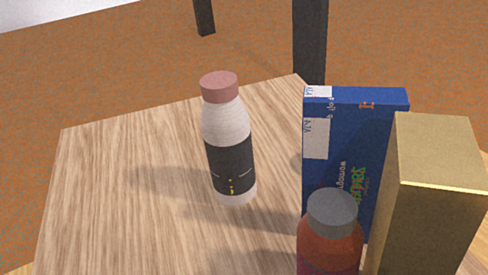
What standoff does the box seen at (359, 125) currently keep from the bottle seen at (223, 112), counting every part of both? About 5 centimetres.
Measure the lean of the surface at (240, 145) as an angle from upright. About 0°.
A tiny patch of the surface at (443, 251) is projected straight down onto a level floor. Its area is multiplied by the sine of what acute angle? About 0°.
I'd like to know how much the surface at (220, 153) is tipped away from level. About 90°.
